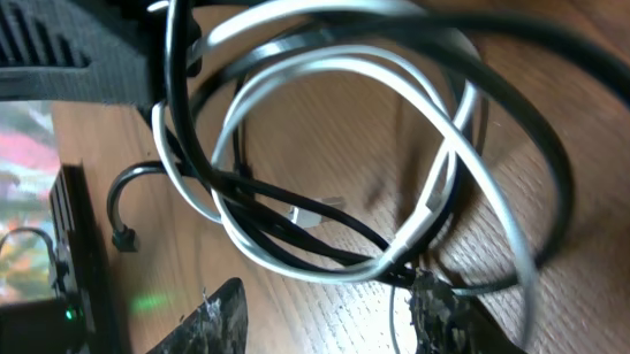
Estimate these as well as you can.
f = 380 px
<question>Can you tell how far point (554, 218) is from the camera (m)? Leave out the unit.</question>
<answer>0.134</answer>
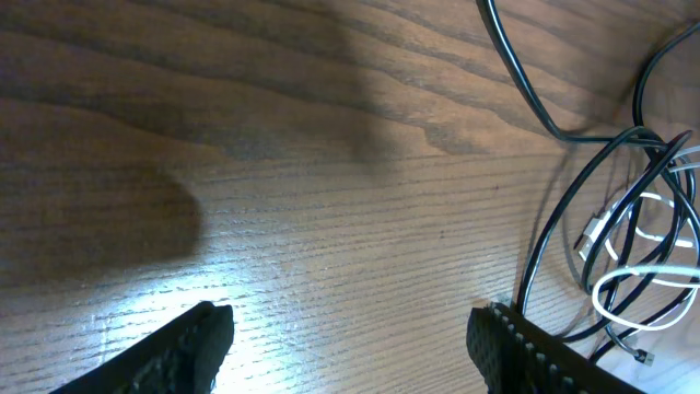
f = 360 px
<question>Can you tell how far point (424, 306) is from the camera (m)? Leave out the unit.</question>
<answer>0.168</answer>
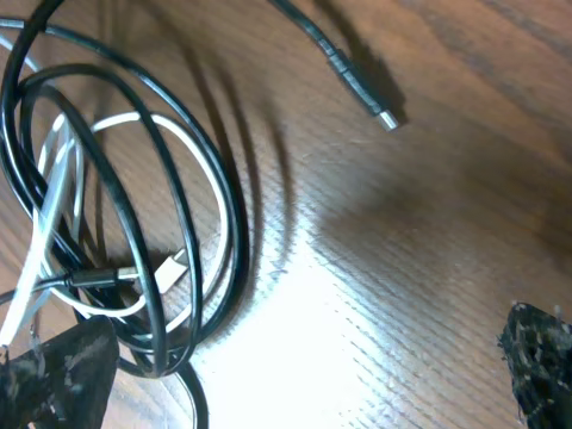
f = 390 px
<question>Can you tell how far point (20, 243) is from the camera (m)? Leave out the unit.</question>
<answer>0.217</answer>
